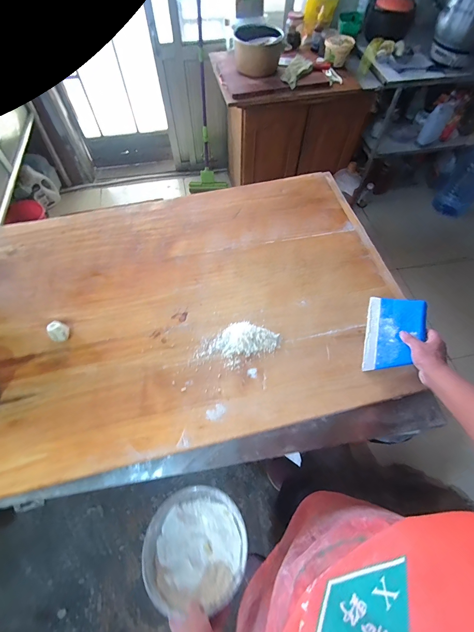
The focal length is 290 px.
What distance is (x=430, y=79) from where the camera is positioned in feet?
5.313

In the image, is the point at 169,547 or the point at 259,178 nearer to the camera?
the point at 169,547

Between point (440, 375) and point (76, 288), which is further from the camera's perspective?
point (76, 288)

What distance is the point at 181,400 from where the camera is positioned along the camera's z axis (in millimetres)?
631

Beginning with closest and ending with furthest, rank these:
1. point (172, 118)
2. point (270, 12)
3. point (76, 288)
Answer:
point (76, 288) → point (270, 12) → point (172, 118)

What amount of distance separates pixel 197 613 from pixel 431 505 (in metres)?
1.271

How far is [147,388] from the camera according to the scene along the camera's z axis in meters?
0.641

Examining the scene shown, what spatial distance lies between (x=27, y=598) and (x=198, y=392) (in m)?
1.248

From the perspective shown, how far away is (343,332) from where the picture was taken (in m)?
0.707

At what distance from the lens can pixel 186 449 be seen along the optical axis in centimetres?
58.4

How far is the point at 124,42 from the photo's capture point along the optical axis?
5.897ft

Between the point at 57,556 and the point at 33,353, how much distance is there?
3.342ft

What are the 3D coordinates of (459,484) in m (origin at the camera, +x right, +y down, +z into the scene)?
(1.000, 0.758, 1.308)

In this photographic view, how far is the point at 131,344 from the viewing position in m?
0.698

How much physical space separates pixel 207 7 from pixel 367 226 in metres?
1.645

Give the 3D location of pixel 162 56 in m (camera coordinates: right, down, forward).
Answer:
(-0.455, -1.584, 1.771)

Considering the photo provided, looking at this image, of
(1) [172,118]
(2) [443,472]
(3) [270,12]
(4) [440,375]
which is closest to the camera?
(4) [440,375]

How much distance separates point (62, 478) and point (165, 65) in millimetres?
2257

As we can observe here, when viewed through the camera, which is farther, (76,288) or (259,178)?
(259,178)

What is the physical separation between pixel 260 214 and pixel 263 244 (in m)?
0.123

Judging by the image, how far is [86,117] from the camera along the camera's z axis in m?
2.160

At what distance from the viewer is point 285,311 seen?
2.421 ft

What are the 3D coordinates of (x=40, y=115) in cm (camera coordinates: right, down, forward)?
(-124.3, -126.6, 183.6)
